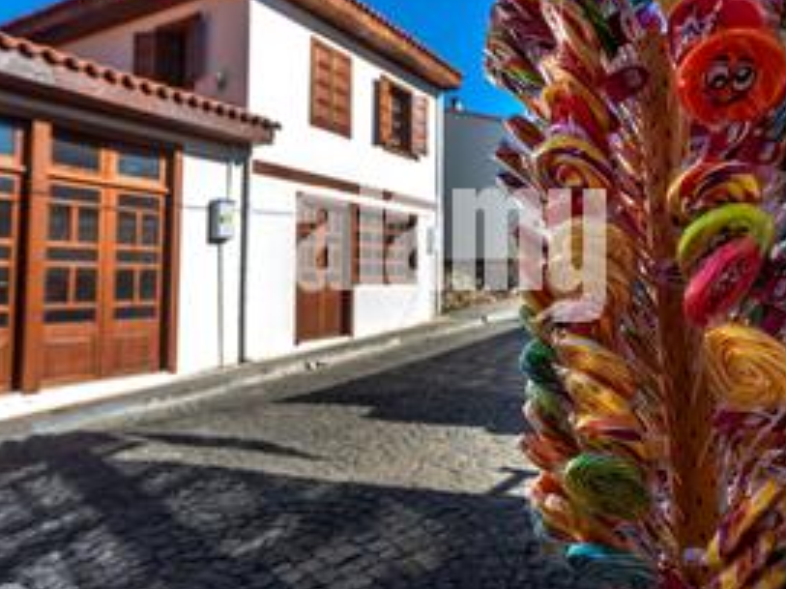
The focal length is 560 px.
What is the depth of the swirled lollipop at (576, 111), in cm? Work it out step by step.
Endpoints: (544, 89), (614, 131)
True size ≈ 14.2 cm
Size in the image = √((614 − 544)² + (131 − 89)²) = 82 px
Depth = focal length × true size / size in the image = 560 × 14.2 / 82 = 97.0 cm
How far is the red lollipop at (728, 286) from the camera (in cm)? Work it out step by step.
Endpoints: (757, 242), (686, 317)
True size ≈ 15.4 cm
Size in the image = √((757 − 686)² + (317 − 242)²) = 103 px
Depth = focal length × true size / size in the image = 560 × 15.4 / 103 = 83.7 cm
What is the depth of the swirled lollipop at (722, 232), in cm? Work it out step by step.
Endpoints: (676, 247), (774, 219)
True size ≈ 15.2 cm
Size in the image = √((774 − 676)² + (247 − 219)²) = 102 px
Depth = focal length × true size / size in the image = 560 × 15.2 / 102 = 83.5 cm
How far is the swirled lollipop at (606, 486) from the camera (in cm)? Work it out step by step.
Endpoints: (562, 477), (649, 494)
True size ≈ 14.7 cm
Size in the image = √((649 − 562)² + (494 − 477)²) = 89 px
Depth = focal length × true size / size in the image = 560 × 14.7 / 89 = 92.5 cm
